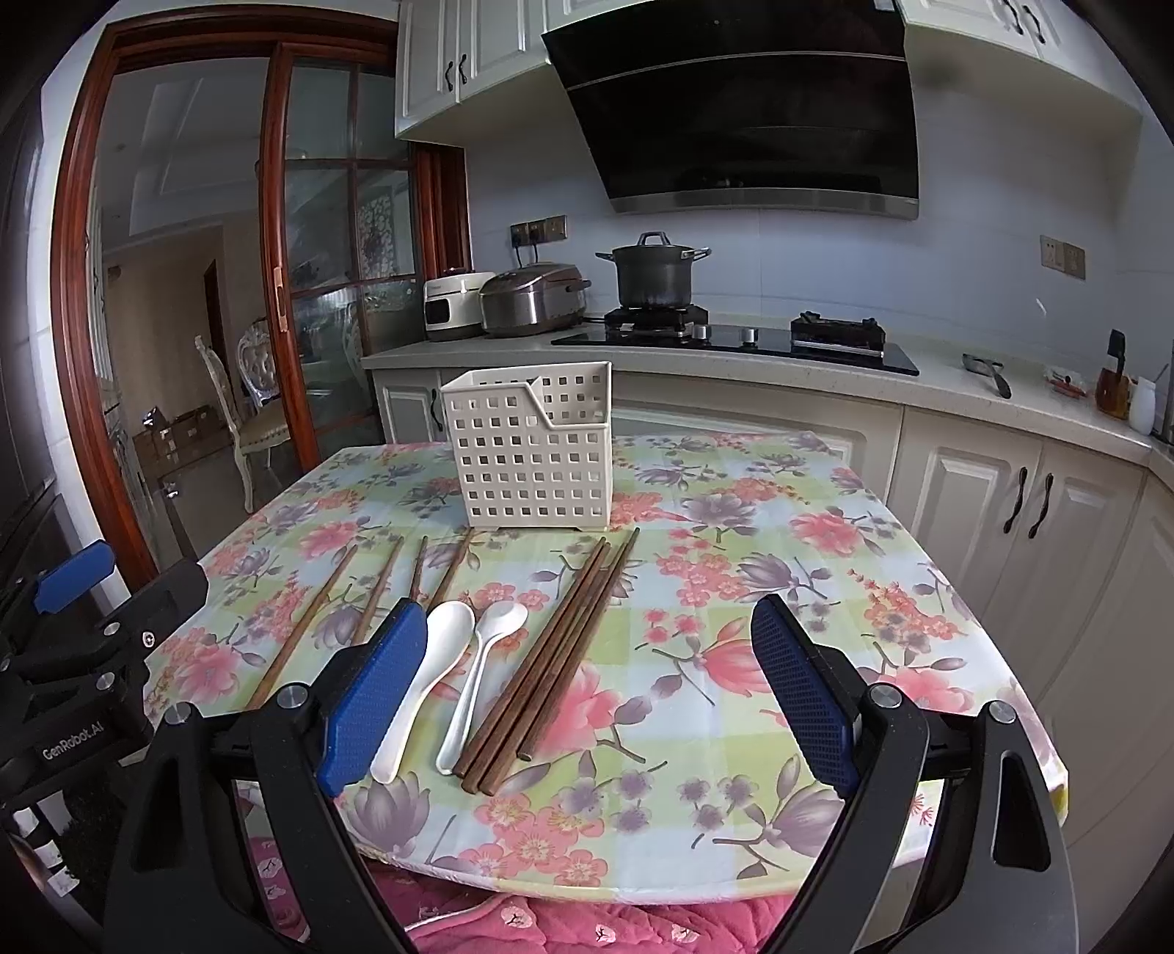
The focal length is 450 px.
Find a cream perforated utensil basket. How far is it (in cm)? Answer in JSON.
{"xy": [532, 432], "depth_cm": 39.5}
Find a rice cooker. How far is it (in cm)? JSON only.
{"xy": [450, 296], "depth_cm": 135.2}
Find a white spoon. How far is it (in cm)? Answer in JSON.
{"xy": [503, 617], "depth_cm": 30.1}
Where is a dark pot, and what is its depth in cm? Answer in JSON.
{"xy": [654, 276], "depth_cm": 99.6}
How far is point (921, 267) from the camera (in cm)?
89.0
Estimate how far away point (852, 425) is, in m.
0.691
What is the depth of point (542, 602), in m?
0.344
